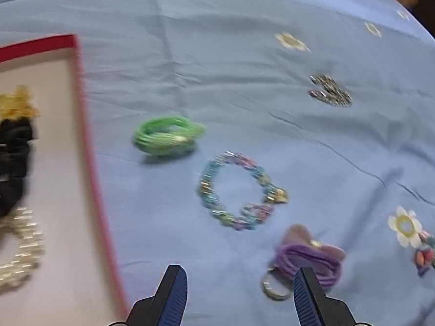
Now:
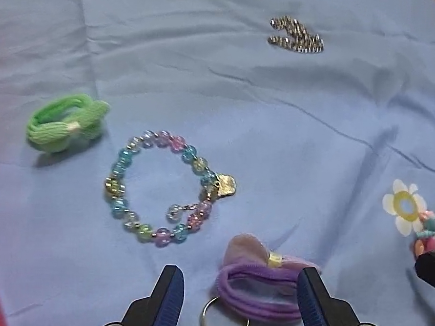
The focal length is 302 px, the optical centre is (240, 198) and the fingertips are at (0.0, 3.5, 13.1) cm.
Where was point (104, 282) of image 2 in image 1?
[198, 250]
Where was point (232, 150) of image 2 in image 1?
[286, 172]
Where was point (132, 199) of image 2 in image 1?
[217, 196]
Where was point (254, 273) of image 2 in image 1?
[302, 252]
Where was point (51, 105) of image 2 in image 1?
[154, 120]
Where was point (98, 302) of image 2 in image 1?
[192, 263]
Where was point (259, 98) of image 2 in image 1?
[304, 138]
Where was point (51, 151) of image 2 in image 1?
[157, 154]
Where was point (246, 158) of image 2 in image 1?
[296, 179]
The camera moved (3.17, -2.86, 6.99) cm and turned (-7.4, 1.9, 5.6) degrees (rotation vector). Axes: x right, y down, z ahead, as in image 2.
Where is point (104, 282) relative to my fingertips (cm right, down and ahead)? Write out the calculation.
In image 1: (198, 250)
Lens distortion: too large to triangulate
Depth by eye ≈ 13.0 cm
Right of the camera ≈ -6.5 cm
Down from the camera ≈ 4.1 cm
Offset = (right, down, depth) - fingertips = (-6.5, 4.1, 13.0) - (0.0, 3.5, 13.1) = (-6.5, 0.6, -0.1) cm
Between the fingers? no
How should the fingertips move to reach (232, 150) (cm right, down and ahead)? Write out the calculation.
In image 1: (286, 172)
Lens distortion: small
Without the rotation = (286, 172) rotated by (7.4, -1.9, -5.6) degrees = (272, 128)
Parallax in x = 272 - 232 = 40 px
Pixels from centre = 272 - 240 = 32 px
Depth = (focal length × move right - pixels from centre × move ahead) / parallax = (302 × 3.17 - 32 × 6.99) / 40 = (957.34 - 223.68) / 40 = 733.66 / 40 = 18.3 cm
Right of the camera = (x - centre x) × depth / focal length = (232 - 240) × 18.3 / 302 = -0.5 cm
Down from the camera = (y - centre y) × depth / focal length = (150 - 198) × 18.3 / 302 = -2.9 cm
Offset = (right, down, depth) - fingertips = (-0.5, -2.9, 18.3) - (0.0, 3.5, 13.1) = (-0.5, -6.4, 5.2) cm
Between the fingers? no
